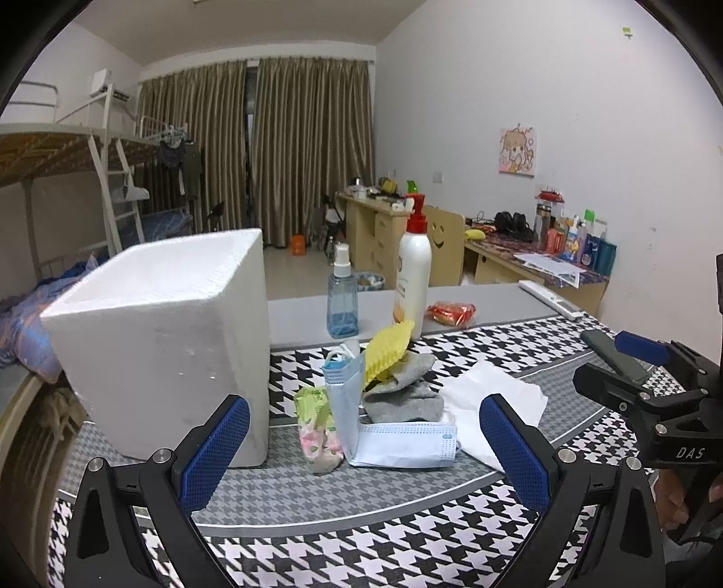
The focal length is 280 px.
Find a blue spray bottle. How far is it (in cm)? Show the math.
Position in the image: (342, 299)
Endpoints: (327, 292), (358, 291)
Apparent size = √((358 - 327)² + (292 - 291)²) = 31 px
Physical size ≈ 4.1 cm
Depth = focal length × physical size / apparent size = 280 × 4.1 / 31 = 37.0 cm
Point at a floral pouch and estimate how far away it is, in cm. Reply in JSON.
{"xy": [316, 434], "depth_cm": 21.0}
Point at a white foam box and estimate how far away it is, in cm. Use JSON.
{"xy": [167, 344], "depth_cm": 13.3}
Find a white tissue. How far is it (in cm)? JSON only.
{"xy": [482, 384], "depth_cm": 31.1}
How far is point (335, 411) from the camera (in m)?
0.207
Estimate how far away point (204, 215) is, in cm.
309.2
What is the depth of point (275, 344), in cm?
37.3
